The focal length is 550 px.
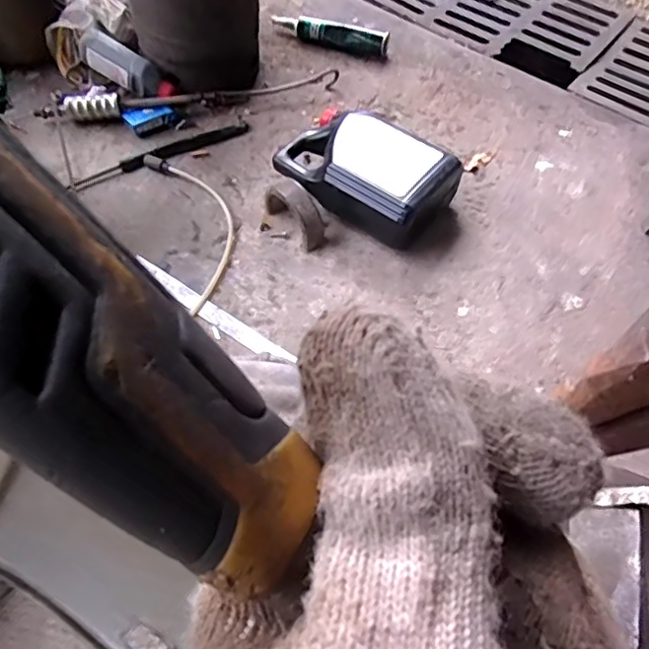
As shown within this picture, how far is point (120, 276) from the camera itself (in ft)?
0.23

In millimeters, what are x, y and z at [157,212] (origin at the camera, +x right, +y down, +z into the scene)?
(-309, -207, 1022)

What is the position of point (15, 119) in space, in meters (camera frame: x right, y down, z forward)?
(-0.648, -0.429, 1.161)

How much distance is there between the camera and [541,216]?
1054mm

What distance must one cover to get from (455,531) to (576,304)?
37.17 inches

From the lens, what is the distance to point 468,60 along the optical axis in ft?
4.29

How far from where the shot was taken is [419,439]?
80 millimetres

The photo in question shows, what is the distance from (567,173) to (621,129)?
8.57 inches

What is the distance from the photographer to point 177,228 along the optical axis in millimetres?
1004

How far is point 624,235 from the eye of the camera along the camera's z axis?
1025 mm

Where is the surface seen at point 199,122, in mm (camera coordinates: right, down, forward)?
(-261, -422, 1158)

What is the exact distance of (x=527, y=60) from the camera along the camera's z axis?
4.377ft

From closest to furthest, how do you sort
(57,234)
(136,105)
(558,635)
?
(57,234) < (558,635) < (136,105)

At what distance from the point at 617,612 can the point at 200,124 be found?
3.828ft

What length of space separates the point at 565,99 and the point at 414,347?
1.38 metres

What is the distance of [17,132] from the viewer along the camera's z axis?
1.11 meters

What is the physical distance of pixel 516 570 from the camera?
9.3 centimetres

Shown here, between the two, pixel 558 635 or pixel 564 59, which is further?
pixel 564 59

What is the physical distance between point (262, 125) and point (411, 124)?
1.050 feet

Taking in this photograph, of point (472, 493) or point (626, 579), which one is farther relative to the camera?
point (626, 579)

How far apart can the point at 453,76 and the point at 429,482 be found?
53.67 inches

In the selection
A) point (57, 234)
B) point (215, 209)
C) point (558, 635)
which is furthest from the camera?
point (215, 209)

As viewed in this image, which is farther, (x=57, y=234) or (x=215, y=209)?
(x=215, y=209)
